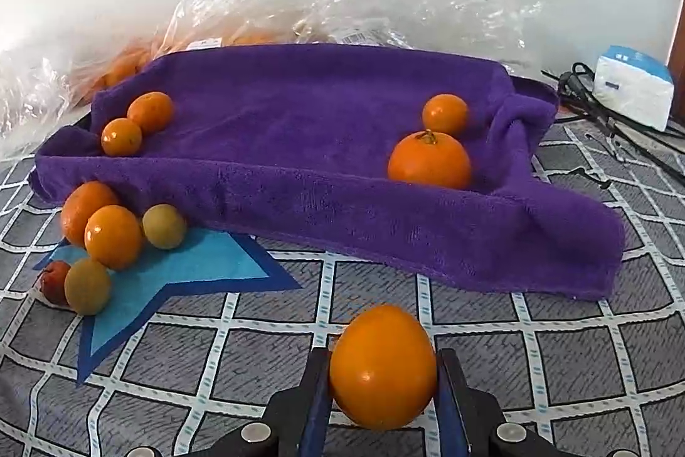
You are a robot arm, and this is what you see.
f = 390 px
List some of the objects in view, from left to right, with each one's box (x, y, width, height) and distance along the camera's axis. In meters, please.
1. purple towel: [31, 45, 593, 254], 0.240 m
2. reddish-brown round fruit: [38, 261, 32, 45], 0.142 m
3. green-brown round fruit: [64, 257, 48, 59], 0.141 m
4. green-brown round fruit: [142, 204, 45, 46], 0.169 m
5. blue and white box: [593, 46, 81, 85], 0.300 m

